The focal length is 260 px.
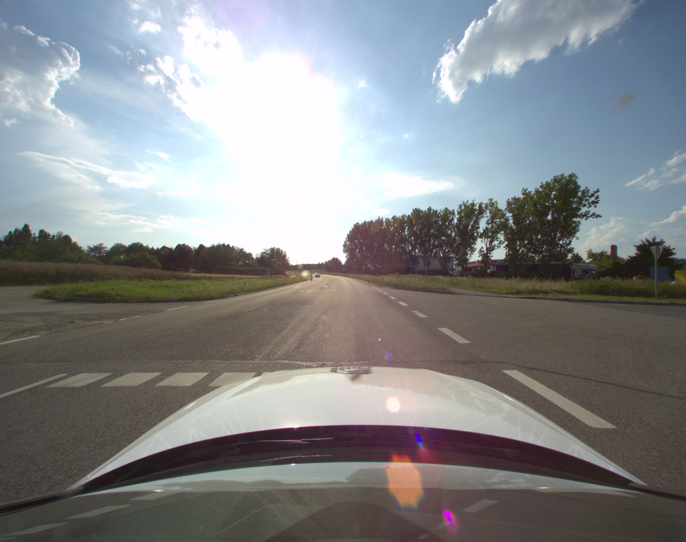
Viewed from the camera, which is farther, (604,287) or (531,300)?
(604,287)

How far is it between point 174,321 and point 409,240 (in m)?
71.5

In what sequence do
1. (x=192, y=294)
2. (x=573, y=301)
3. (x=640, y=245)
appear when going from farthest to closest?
(x=640, y=245)
(x=192, y=294)
(x=573, y=301)

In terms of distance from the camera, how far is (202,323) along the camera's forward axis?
8215 millimetres

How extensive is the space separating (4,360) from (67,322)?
464cm

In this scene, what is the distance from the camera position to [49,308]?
11.1m

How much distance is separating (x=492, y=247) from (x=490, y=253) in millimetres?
1234

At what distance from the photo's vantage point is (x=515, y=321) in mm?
7792

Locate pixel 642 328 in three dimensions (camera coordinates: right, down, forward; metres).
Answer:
(7.95, 1.57, 6.93)

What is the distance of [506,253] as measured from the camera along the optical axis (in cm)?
4572

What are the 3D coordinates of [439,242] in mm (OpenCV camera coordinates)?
(23011, -6660, 64587)

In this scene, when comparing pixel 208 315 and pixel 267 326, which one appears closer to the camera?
pixel 267 326

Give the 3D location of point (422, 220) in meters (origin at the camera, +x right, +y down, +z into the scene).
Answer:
(20.69, -13.32, 71.08)

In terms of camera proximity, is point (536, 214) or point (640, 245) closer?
point (640, 245)

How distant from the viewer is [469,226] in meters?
59.5

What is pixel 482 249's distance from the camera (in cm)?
5296

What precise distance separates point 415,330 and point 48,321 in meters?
11.9

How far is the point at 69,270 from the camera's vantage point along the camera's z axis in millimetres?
20654

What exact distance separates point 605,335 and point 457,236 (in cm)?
6656

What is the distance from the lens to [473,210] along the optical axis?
5772 cm

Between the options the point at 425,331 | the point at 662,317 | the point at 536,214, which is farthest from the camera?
the point at 536,214

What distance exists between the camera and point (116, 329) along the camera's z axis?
7.47m

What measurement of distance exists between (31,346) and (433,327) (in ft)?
31.1
